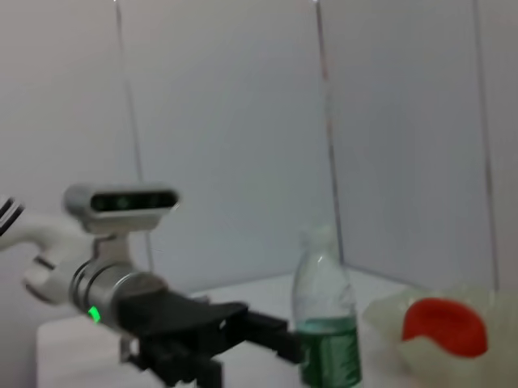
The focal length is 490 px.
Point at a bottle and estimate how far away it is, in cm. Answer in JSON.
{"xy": [322, 297], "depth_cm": 44.3}
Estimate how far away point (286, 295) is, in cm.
86.7
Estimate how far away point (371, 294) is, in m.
0.835
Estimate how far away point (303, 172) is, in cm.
101.4
